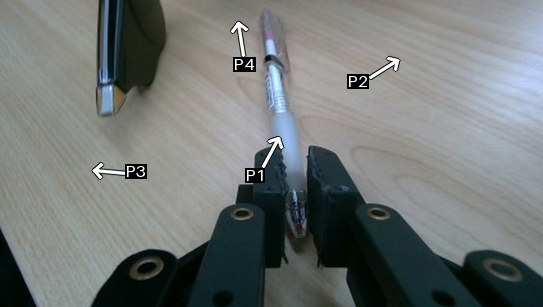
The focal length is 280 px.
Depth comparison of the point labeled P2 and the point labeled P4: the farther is the point labeled P4.
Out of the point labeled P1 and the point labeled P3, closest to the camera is the point labeled P1.
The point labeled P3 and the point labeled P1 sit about 91 mm from each other.
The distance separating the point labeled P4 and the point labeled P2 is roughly 105 mm.
